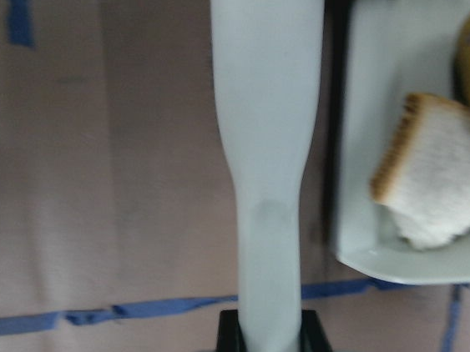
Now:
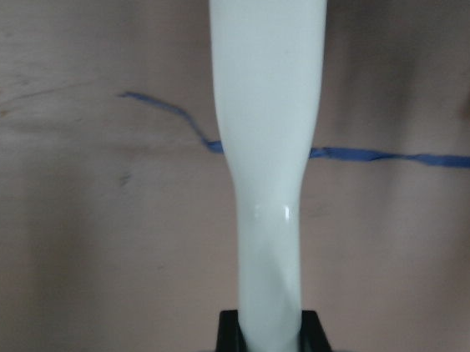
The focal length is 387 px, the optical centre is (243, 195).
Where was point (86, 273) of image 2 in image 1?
out of view
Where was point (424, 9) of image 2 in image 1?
[203, 114]
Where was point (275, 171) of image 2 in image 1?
moved
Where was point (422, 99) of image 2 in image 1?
hidden
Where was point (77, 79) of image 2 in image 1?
out of view
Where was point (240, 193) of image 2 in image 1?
moved
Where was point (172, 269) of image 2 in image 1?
out of view
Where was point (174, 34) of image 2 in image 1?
out of view
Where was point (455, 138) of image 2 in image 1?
hidden
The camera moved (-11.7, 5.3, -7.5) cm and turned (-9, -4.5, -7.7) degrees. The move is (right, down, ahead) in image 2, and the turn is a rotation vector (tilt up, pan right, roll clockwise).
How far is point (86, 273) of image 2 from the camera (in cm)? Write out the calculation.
Same point in image 1: out of view, so can't triangulate
Depth by eye ≈ 32.2 cm
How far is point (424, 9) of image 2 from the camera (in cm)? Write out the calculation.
Same point in image 1: (203, 114)
Lens distortion: small
With the camera's turn undone = (203, 114) rotated by (9, 4.5, 7.7) degrees = (248, 46)
Disparity in x = 248 − 424 = -176 px
Pixels from centre = 248 − 243 = 5 px
Depth = (focal length × move right − pixels from centre × move ahead) / disparity = (387 × (-11.7) − 5 × (-7.5)) / (-176) = (-4527.9 − (-37.5)) / (-176) = -4490.4 / (-176) = 25.5 cm
